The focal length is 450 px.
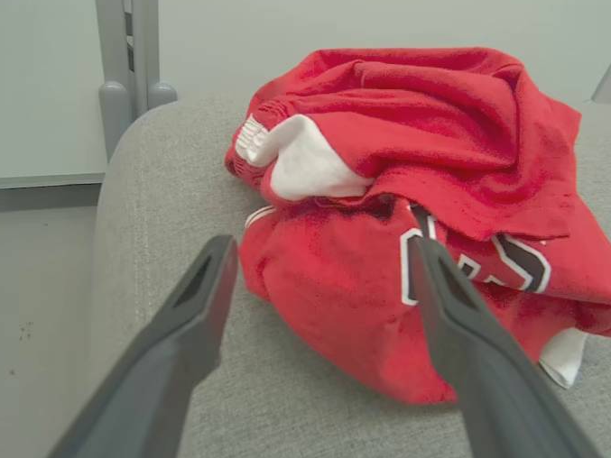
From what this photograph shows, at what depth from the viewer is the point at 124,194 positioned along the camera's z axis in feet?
1.081

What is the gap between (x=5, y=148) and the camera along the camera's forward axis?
0.658 metres

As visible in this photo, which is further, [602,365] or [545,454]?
[602,365]

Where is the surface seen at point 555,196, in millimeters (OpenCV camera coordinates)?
(98, -12, 171)

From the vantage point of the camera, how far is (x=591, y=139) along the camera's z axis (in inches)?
17.81

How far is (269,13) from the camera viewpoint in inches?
25.51

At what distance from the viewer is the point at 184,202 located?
0.299m

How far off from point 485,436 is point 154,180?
296 mm

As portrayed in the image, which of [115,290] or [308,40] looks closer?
[115,290]

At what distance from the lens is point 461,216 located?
0.166m

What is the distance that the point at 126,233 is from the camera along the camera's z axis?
29.5 cm

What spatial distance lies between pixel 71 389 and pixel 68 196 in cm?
37.9

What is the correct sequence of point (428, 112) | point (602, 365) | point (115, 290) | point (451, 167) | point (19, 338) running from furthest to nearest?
1. point (19, 338)
2. point (115, 290)
3. point (602, 365)
4. point (428, 112)
5. point (451, 167)

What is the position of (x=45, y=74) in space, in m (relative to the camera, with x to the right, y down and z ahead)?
(-0.366, -0.218, 0.608)

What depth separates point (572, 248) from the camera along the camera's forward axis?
0.169 meters

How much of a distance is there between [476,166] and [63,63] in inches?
24.73

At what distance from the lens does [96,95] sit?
0.651 meters

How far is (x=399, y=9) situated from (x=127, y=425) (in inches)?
30.42

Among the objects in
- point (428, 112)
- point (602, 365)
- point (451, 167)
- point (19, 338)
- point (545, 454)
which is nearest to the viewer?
point (545, 454)

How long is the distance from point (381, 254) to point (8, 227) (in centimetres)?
73.8

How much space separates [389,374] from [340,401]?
0.043 meters

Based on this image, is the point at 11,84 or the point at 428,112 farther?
the point at 11,84

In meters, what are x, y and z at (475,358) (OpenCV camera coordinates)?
(0.029, 0.022, 0.076)
